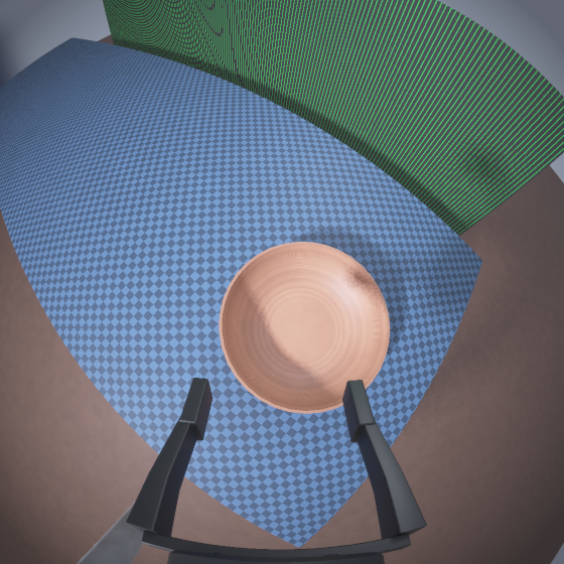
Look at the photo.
Q1. Distance of the bowl seen at 303,326 from the lens, in inches? Digits only.
A1. 12.3

Q2. Distance from the surface at 423,213 to the bowl seen at 303,326, in inches? Digits only.
A2. 11.2

Q3. distance camera the surface at 238,126
(Unit: inches) Digits only.
A3. 16.1

Q4. What's the distance between the surface at 137,71 and the surface at 433,287, in inches? Digits only.
A4. 32.1

Q5. The surface at 137,71 farther than the surface at 423,213 by, in inches? Digits only.
A5. 2.5

Q6. Say how far the surface at 321,119 is from the surface at 168,313. (Unit: inches) Digits only.
A6. 25.1

Q7. Camera distance of the surface at 168,313, in inches? Digits only.
A7. 11.9

Q8. distance camera the surface at 207,426
(Unit: inches) Digits only.
A8. 10.5

